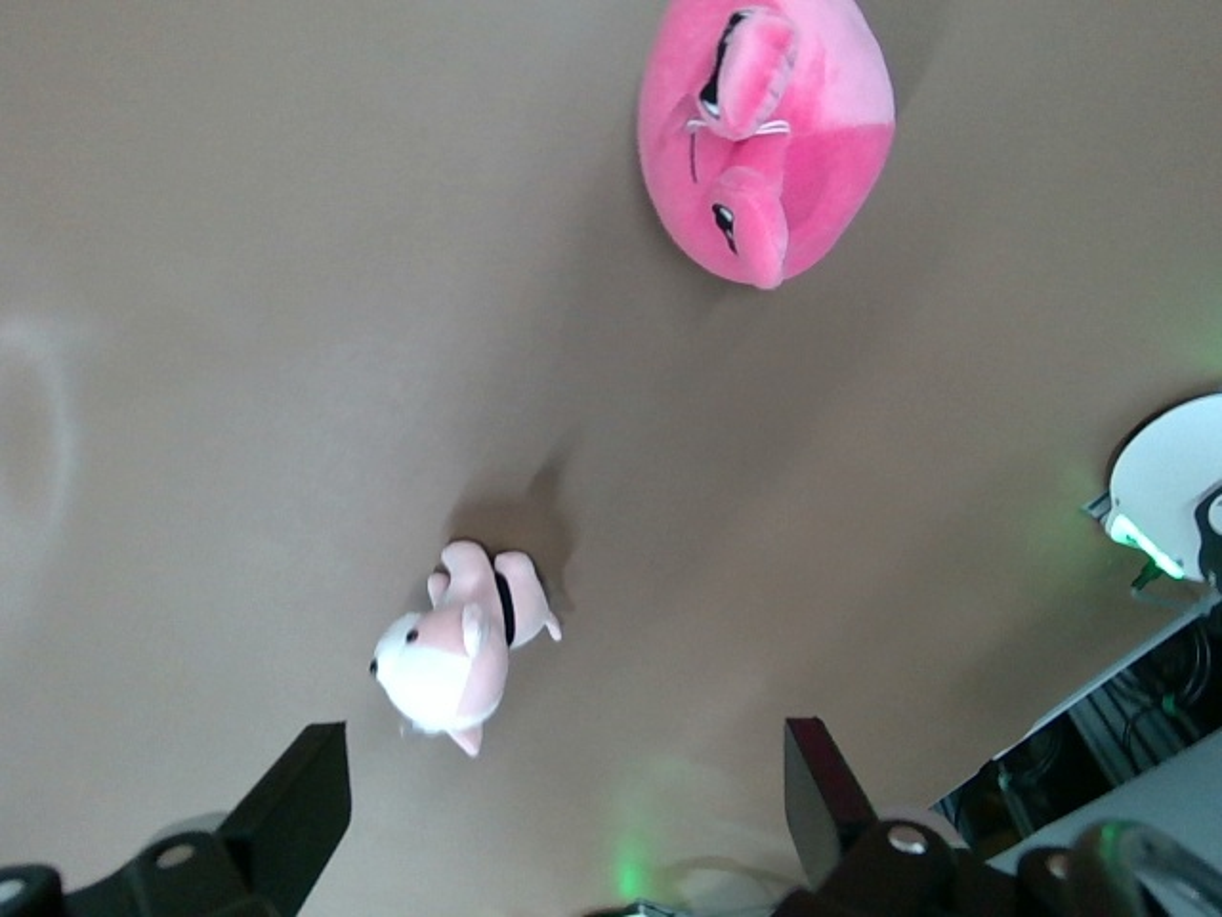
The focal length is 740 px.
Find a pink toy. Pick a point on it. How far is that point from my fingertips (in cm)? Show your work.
Where the fingertips would meet: at (566, 730), depth ≈ 16.4 cm
Pink toy: at (766, 119), depth ≈ 35.5 cm
Forward = object depth - fingertip depth = 35.5 - 16.4 = 19.1 cm
Right of the fingertips ≈ 8.4 cm
Down from the fingertips ≈ -22.5 cm
Total distance = √(forward² + right² + down²) = √(19.1² + 8.4² + (-22.5)²) = 30.7 cm
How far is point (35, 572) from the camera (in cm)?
74.6
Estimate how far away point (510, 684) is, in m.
0.842
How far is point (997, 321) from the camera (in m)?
0.598
